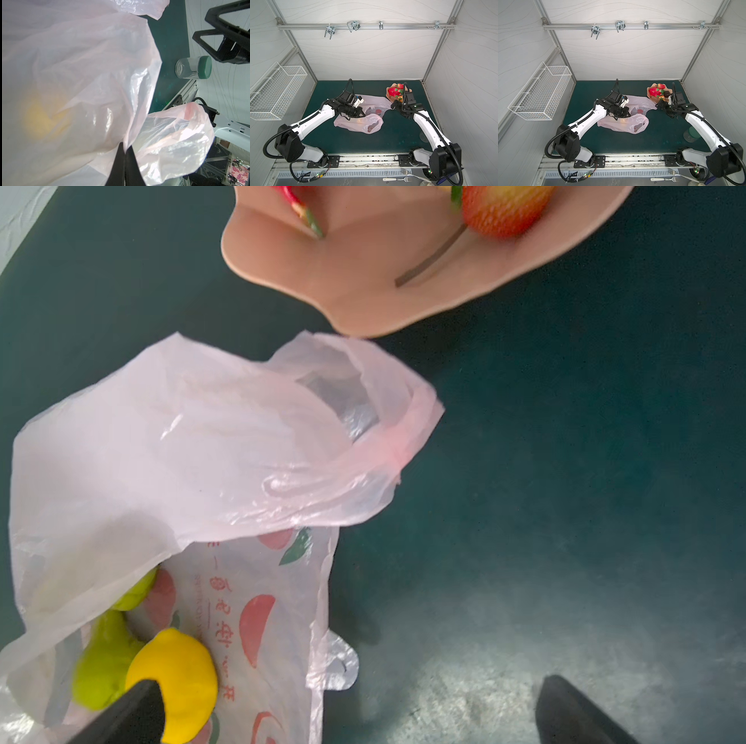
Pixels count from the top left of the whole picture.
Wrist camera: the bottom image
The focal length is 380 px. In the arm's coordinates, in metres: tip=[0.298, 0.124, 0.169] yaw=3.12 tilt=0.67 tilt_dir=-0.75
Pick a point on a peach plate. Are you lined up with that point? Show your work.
Peach plate: at (375, 280)
Spot straight below the gripper: (473, 562)
Gap right in the image: about -0.046 m
Gap up in the image: about 0.151 m
Image right, in the arm's axes = (cos(yaw), sin(yaw)) = (cos(3.12), sin(3.12)) = (-1.000, 0.022)
Image up, in the arm's axes = (-sin(yaw), cos(yaw)) = (-0.022, -1.000)
Move = gap right * image right + gap up * image up = -0.046 * (-1.000, 0.022) + 0.151 * (-0.022, -1.000) = (0.043, -0.152) m
Target = tip + move = (0.298, 0.124) + (0.043, -0.152) = (0.341, -0.028) m
Distance to move = sqrt(0.043^2 + (-0.152)^2) = 0.158 m
Lined up (within 0.02 m)? 0.158 >= 0.02, so no
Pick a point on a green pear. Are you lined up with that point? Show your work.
Green pear: at (101, 672)
Spot straight below the gripper: (473, 562)
Gap right in the image: about -0.309 m
Gap up in the image: about -0.120 m
Image right, in the arm's axes = (cos(yaw), sin(yaw)) = (cos(3.12), sin(3.12)) = (-1.000, 0.022)
Image up, in the arm's axes = (-sin(yaw), cos(yaw)) = (-0.022, -1.000)
Move = gap right * image right + gap up * image up = -0.309 * (-1.000, 0.022) + (-0.120) * (-0.022, -1.000) = (0.312, 0.113) m
Target = tip + move = (0.298, 0.124) + (0.312, 0.113) = (0.610, 0.237) m
Distance to move = sqrt(0.312^2 + 0.113^2) = 0.332 m
Lined up (within 0.02 m)? 0.332 >= 0.02, so no
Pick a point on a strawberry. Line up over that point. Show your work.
Strawberry: at (506, 191)
Spot straight below the gripper: (473, 562)
Gap right in the image: about 0.024 m
Gap up in the image: about 0.159 m
Image right, in the arm's axes = (cos(yaw), sin(yaw)) = (cos(3.12), sin(3.12)) = (-1.000, 0.022)
Image up, in the arm's axes = (-sin(yaw), cos(yaw)) = (-0.022, -1.000)
Move = gap right * image right + gap up * image up = 0.024 * (-1.000, 0.022) + 0.159 * (-0.022, -1.000) = (-0.027, -0.158) m
Target = tip + move = (0.298, 0.124) + (-0.027, -0.158) = (0.271, -0.034) m
Distance to move = sqrt((-0.027)^2 + (-0.158)^2) = 0.160 m
Lined up before moving (within 0.02 m)? 0.160 >= 0.02, so no
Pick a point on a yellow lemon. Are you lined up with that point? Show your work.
Yellow lemon: at (177, 683)
Spot straight below the gripper: (473, 562)
Gap right in the image: about -0.223 m
Gap up in the image: about -0.113 m
Image right, in the arm's axes = (cos(yaw), sin(yaw)) = (cos(3.12), sin(3.12)) = (-1.000, 0.022)
Image up, in the arm's axes = (-sin(yaw), cos(yaw)) = (-0.022, -1.000)
Move = gap right * image right + gap up * image up = -0.223 * (-1.000, 0.022) + (-0.113) * (-0.022, -1.000) = (0.225, 0.108) m
Target = tip + move = (0.298, 0.124) + (0.225, 0.108) = (0.523, 0.232) m
Distance to move = sqrt(0.225^2 + 0.108^2) = 0.250 m
Lined up (within 0.02 m)? 0.250 >= 0.02, so no
